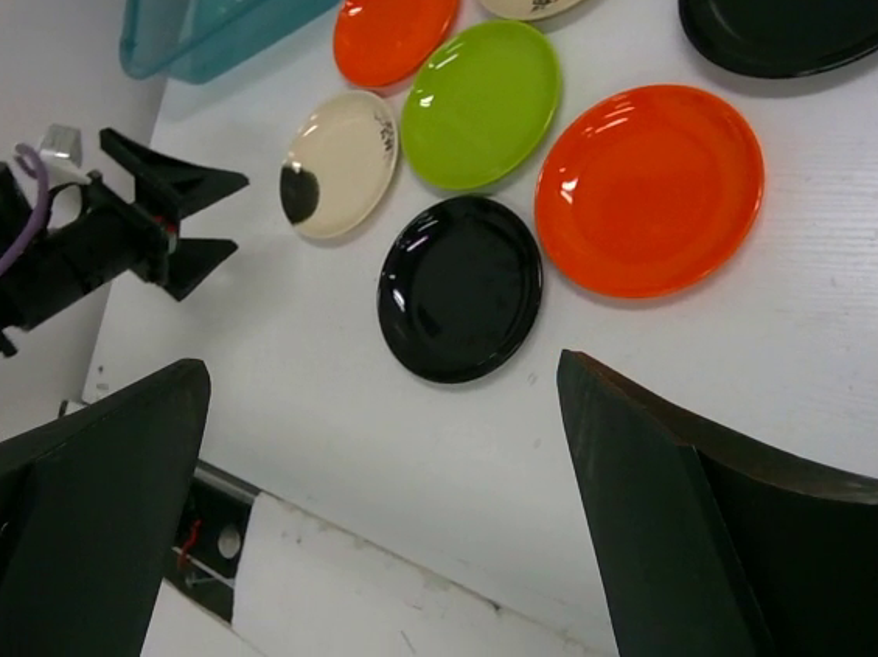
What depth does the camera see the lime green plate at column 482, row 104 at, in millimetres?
520 millimetres
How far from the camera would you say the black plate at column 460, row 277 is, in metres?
0.498 metres
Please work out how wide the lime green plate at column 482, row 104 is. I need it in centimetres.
15.0 centimetres
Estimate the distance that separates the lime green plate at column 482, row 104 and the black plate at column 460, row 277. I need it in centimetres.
15.0 centimetres
